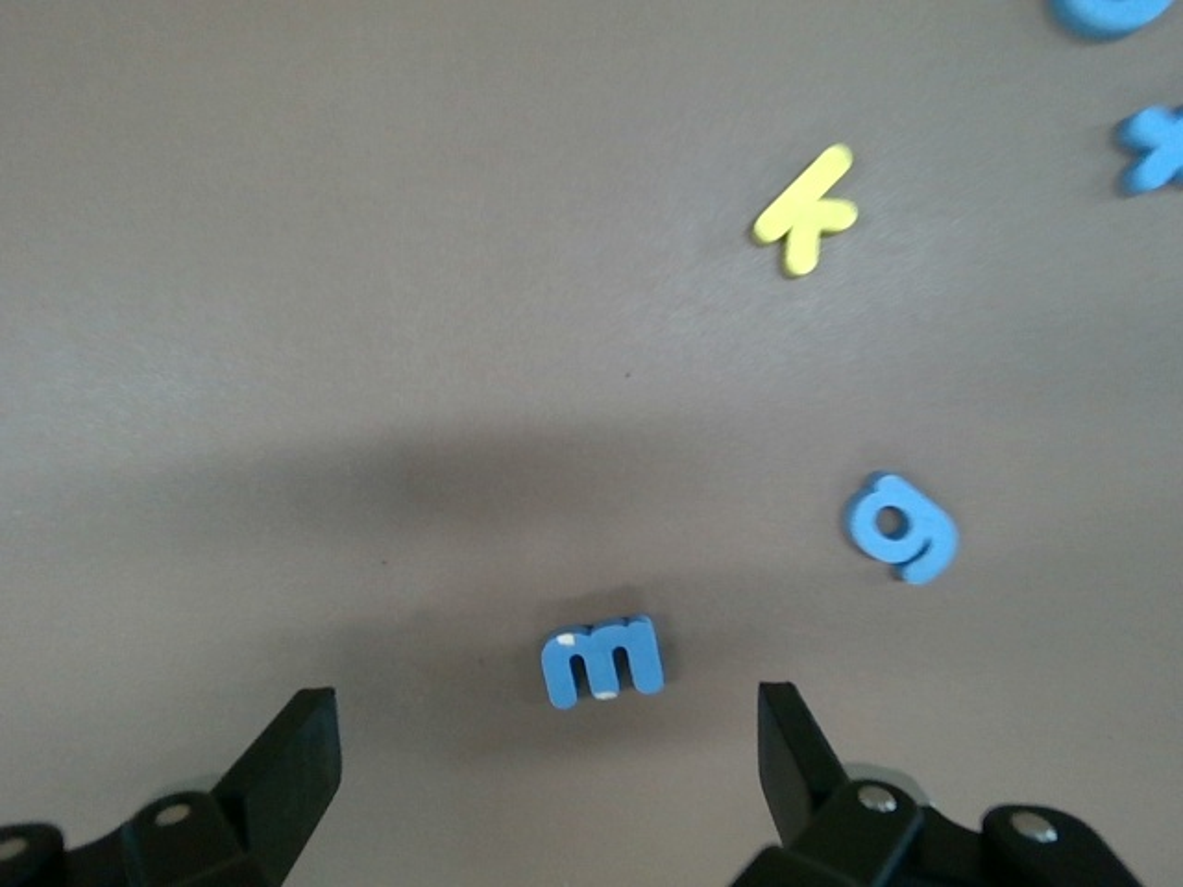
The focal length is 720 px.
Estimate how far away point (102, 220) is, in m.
0.221
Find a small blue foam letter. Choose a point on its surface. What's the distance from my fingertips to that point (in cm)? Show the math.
Where the fingertips would meet: pixel (548, 706), depth ~ 16.4 cm
Small blue foam letter: pixel (921, 546), depth ~ 21.5 cm
Forward = object depth - fingertip depth = 21.5 - 16.4 = 5.1 cm
Right of the fingertips ~ 10.9 cm
Down from the fingertips ~ -3.0 cm
Total distance = sqrt(forward**2 + right**2 + down**2) = sqrt(5.1**2 + 10.9**2 + (-3.0)**2) = 12.4 cm
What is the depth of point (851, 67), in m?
0.208
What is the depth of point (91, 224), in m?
0.222
